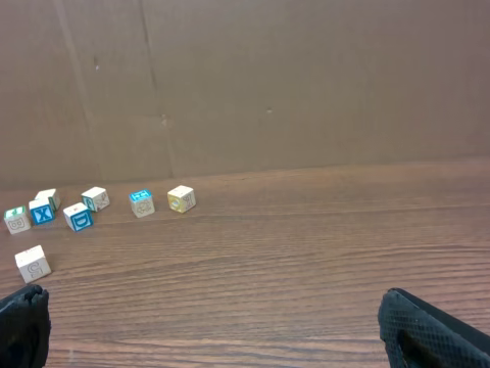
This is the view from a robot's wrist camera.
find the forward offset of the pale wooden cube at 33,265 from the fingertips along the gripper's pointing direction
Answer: To be level with the pale wooden cube at 33,265, the gripper must still advance 25.0 centimeters.
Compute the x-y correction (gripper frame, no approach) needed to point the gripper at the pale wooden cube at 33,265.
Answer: The in-plane displacement from the gripper axis to the pale wooden cube at 33,265 amounts to 23.2 centimeters to the left and 18.7 centimeters down.
